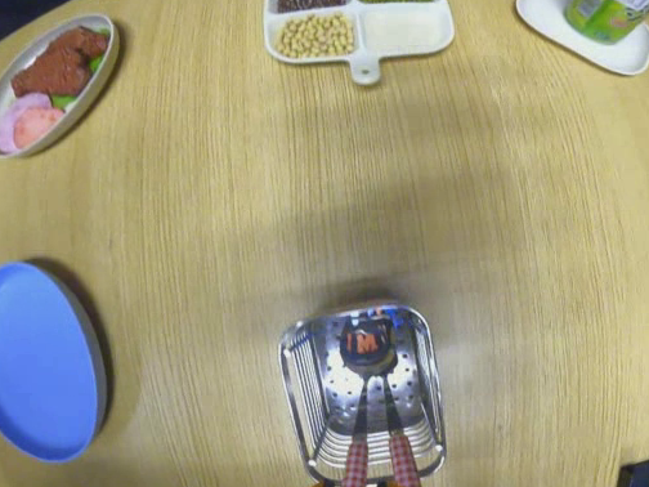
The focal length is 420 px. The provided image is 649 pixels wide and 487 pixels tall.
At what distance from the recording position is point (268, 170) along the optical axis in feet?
1.04

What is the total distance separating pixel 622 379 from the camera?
257mm

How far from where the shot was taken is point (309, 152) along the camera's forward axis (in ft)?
1.03

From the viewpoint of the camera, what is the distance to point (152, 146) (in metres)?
0.34

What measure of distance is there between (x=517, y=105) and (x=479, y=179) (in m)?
0.08

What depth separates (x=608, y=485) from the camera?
0.24 metres

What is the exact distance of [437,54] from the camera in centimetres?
30.7

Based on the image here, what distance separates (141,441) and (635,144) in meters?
0.52

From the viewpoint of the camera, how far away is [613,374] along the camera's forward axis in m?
0.26

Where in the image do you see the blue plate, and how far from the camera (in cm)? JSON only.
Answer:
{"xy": [35, 361], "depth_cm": 32.3}

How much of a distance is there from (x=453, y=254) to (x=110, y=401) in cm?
31.9

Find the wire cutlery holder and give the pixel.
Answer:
(308, 407)

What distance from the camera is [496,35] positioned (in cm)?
30.0

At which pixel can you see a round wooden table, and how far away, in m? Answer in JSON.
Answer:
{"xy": [553, 226], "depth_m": 0.281}

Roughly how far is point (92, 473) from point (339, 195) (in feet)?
1.24

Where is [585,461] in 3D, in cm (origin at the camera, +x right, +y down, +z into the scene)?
(21.5, 19.6, 25.2)

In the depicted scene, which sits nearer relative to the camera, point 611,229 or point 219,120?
point 611,229

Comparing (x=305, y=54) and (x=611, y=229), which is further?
(x=305, y=54)

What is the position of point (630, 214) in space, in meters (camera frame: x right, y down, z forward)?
(0.239, -0.039, 0.273)
